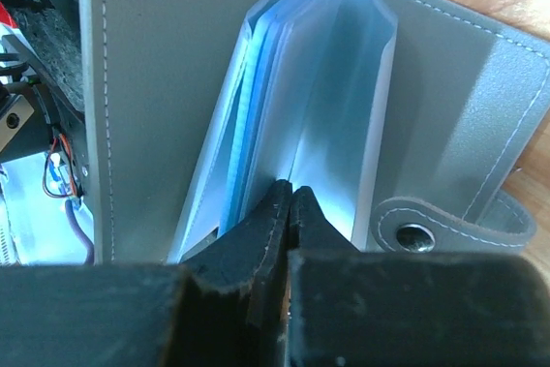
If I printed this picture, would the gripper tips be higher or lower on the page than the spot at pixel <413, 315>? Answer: Higher
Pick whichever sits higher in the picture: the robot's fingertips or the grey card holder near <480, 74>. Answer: The grey card holder near <480, 74>
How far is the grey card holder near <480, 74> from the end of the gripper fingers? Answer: Approximately 74mm
